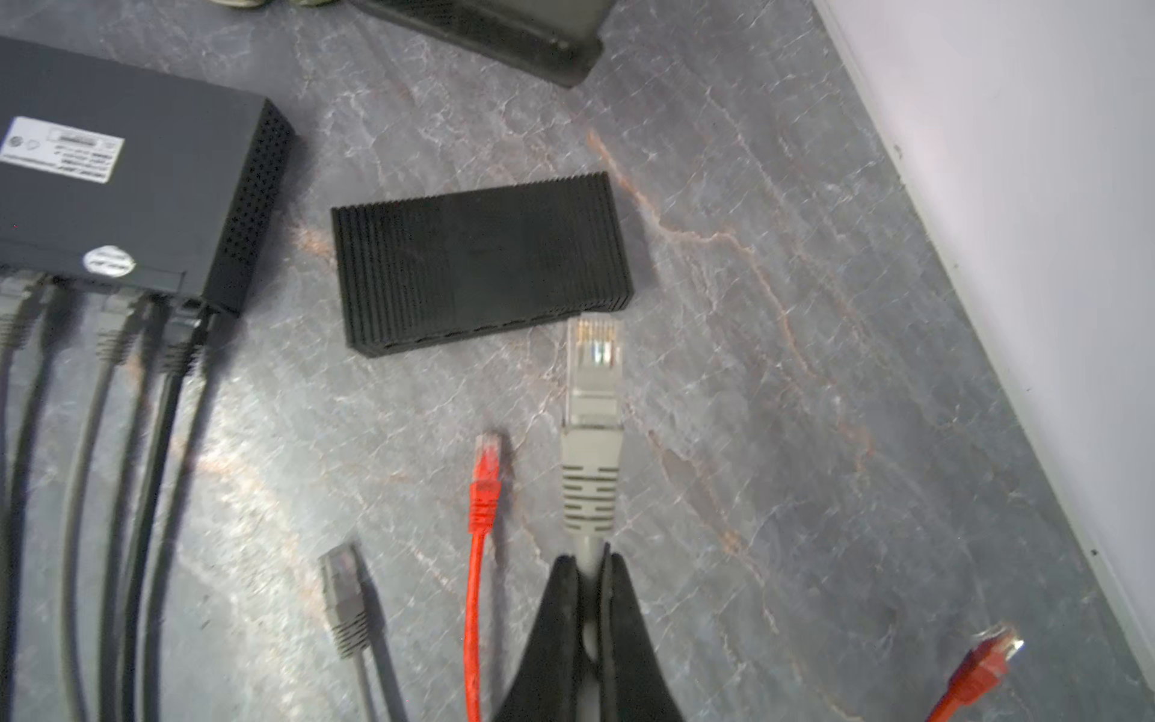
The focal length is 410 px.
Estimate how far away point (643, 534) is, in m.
0.215
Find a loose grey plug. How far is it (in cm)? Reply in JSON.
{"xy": [343, 600], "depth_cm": 18.3}
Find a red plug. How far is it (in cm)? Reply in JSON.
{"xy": [486, 482], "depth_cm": 19.8}
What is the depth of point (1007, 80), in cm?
23.4
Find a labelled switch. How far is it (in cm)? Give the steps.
Location: (125, 187)
Endpoints: (104, 281), (150, 70)
Apparent span = sqrt((150 - 104)**2 + (281 - 70)**2) = 216 px
True span ~ 10.0 cm
Distance = focal length * true span / apparent span = 410 * 10.0 / 216 = 19.0 cm
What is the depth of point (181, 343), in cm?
18.8
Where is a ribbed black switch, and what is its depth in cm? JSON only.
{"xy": [482, 262], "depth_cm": 20.1}
